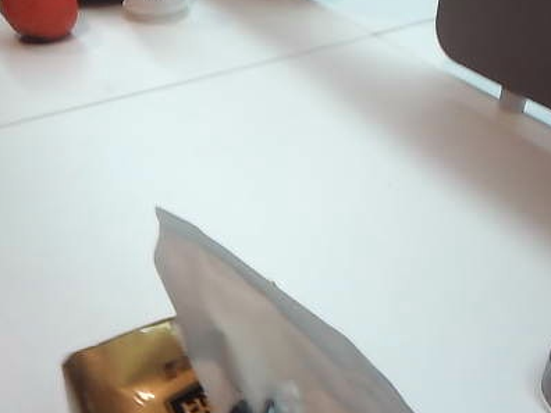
1. Where along the depth axis is the point at x=240, y=334, counting from the camera?
9.2 inches.
2. Checking: how far is the point at x=169, y=191 from my camera right now?
18.4 inches.
3. farther from camera: the point at x=208, y=224 or the point at x=297, y=324?
The point at x=208, y=224.
4. quick check: the point at x=89, y=402 or the point at x=404, y=257 closer to cam?
The point at x=89, y=402.
5. Work out how far the point at x=336, y=136 is from the camera's viewpoint.
20.9 inches.
